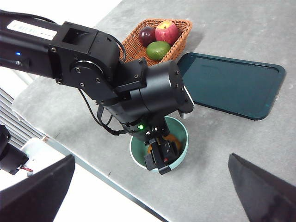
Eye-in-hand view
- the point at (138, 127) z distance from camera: 318 mm
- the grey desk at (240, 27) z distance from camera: 621 mm
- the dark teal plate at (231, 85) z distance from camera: 501 mm
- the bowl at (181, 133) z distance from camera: 423 mm
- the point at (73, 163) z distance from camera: 123 mm
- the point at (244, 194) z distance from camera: 104 mm
